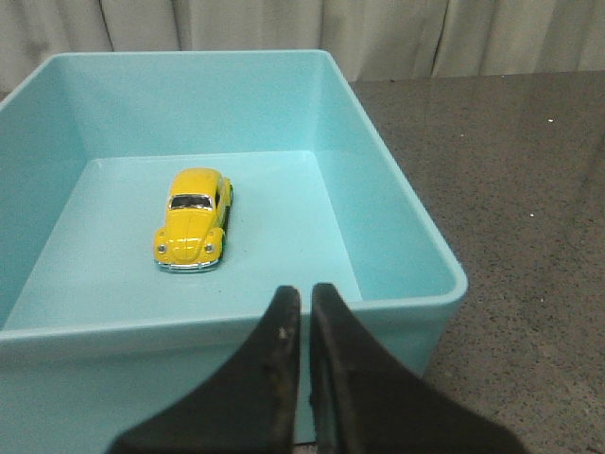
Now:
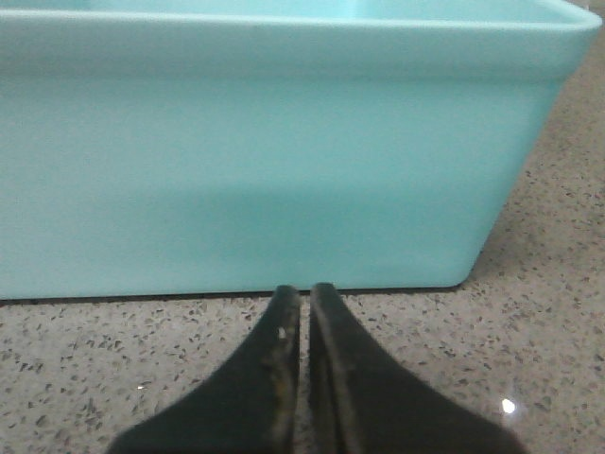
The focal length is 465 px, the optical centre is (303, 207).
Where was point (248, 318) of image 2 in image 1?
out of view
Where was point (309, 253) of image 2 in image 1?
hidden
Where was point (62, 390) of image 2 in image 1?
out of view
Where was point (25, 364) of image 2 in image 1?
out of view
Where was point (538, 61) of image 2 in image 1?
[423, 318]
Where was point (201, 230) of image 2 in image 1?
hidden
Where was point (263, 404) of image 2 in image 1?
on the gripper
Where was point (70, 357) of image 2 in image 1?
out of view
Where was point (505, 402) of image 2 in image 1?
out of view
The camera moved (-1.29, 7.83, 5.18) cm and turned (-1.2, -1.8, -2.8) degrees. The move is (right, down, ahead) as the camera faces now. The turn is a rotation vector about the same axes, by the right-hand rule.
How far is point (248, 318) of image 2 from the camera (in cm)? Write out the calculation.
Same point in image 1: out of view, so can't triangulate
Estimated depth ≈ 17.0 cm
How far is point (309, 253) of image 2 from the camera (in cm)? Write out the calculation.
Same point in image 1: hidden, so can't triangulate
Estimated depth ≈ 16.2 cm
